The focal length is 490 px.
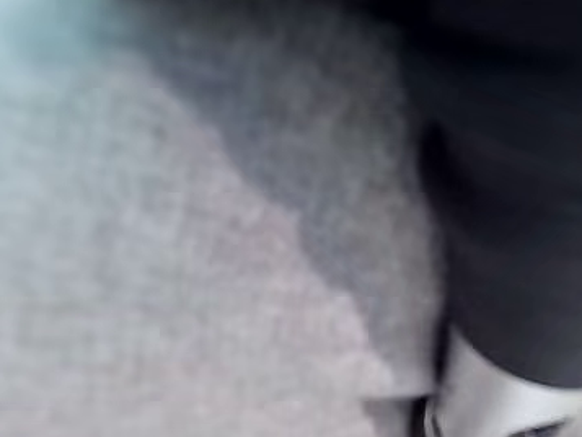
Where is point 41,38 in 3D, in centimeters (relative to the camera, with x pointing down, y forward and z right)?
(-2.2, 7.2, -3.0)

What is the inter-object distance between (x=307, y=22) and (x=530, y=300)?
4.7cm

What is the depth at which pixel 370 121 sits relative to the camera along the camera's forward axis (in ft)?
0.24

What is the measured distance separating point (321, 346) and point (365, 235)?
0.064 feet

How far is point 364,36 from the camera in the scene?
2.66 inches

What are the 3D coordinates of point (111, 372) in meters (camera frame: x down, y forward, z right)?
(0.023, 0.076, -0.026)

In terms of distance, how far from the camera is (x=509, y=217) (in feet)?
0.19

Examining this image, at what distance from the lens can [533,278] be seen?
6.0 cm

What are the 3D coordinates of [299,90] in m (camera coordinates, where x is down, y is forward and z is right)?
(-0.017, 0.072, 0.001)

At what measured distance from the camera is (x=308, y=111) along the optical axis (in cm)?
7.3

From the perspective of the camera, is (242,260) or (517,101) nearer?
(517,101)

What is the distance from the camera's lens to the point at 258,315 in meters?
0.08

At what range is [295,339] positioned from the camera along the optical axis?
78 millimetres

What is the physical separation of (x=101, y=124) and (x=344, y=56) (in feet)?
0.11

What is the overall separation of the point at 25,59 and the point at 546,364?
8.1 centimetres

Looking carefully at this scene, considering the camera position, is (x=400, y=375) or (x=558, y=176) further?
(x=400, y=375)

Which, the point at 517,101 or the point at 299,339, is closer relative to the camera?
the point at 517,101

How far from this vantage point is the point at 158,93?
73 millimetres

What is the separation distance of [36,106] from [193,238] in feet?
0.08

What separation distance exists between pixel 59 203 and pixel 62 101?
13mm

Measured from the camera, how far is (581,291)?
5.7 centimetres
